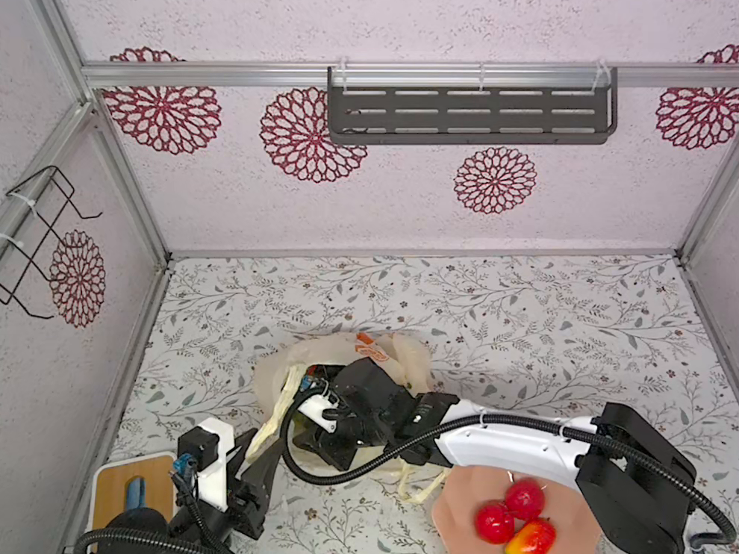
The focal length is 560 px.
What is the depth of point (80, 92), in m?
0.94
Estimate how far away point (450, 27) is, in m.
0.90
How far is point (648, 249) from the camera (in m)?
1.27
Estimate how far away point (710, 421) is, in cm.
98.6
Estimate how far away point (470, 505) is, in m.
0.85
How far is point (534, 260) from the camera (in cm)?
123.2
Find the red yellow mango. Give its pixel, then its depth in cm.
(532, 541), 80.3 cm
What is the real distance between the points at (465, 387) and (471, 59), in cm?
57.5
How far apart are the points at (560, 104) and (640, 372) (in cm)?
51.3
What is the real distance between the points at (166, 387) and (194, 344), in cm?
10.0
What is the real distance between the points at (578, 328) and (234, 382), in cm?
67.8
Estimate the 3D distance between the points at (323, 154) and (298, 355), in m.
0.47
